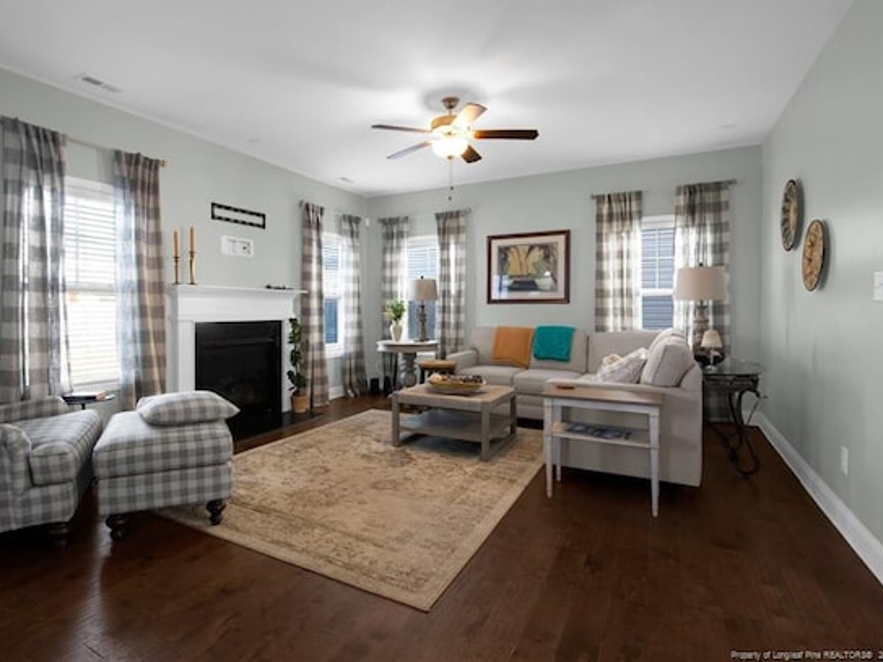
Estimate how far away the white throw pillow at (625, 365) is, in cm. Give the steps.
Opposite edges: (595, 378), (647, 350)
True span ≈ 41.1 cm
Apparent span = √((647 − 595)² + (378 − 350)²) = 59 px
Focal length ≈ 480 px
Depth = focal length × true span ÷ apparent span = 480 × 41.1 ÷ 59 = 334.4 cm
